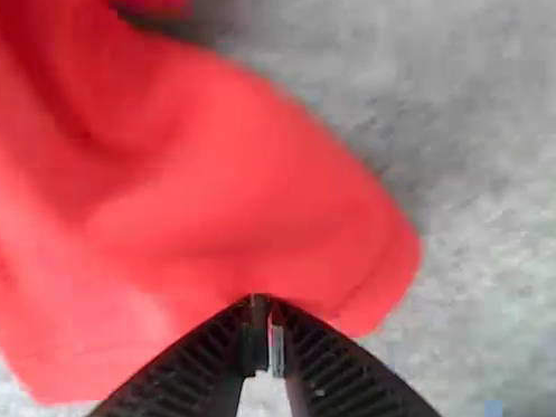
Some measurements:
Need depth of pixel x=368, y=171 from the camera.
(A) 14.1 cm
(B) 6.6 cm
(A)

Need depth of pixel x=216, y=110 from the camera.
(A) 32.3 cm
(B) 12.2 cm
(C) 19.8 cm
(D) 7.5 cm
(B)

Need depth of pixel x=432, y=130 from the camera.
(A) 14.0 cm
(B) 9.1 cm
(A)

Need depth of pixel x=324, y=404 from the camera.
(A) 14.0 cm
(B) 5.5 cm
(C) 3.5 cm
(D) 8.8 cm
(D)

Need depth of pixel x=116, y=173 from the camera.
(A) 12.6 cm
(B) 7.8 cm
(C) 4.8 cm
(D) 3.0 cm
(A)

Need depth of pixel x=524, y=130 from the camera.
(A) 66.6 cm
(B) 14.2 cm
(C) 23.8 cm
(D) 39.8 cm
(B)

